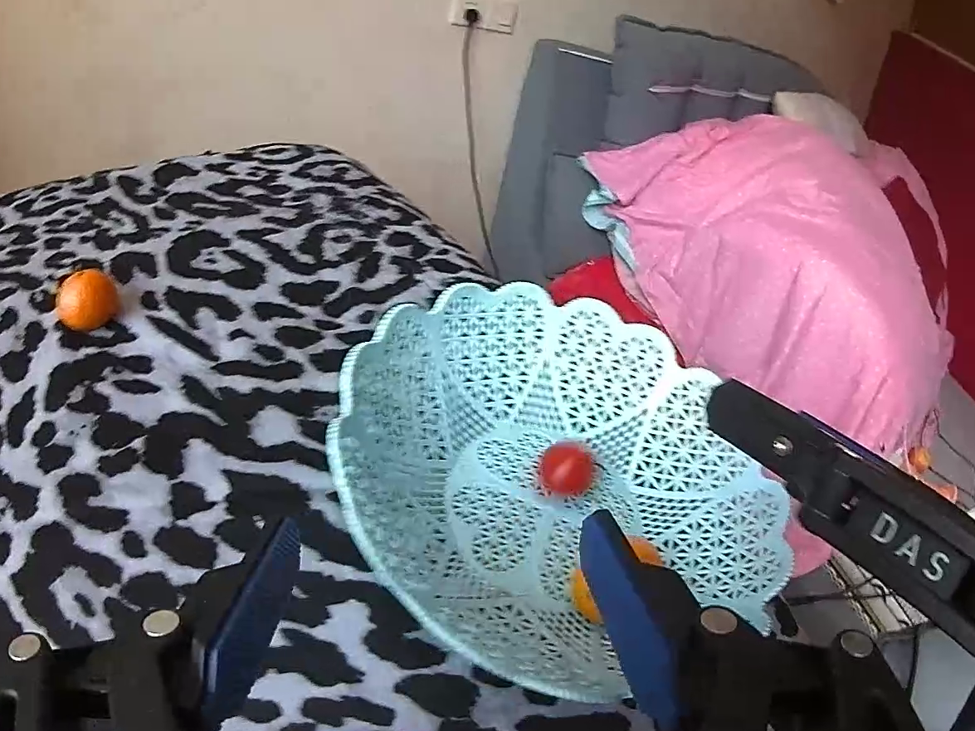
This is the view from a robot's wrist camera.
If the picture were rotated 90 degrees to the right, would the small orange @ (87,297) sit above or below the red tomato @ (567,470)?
above

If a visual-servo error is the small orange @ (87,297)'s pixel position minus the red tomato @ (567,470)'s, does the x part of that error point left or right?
left

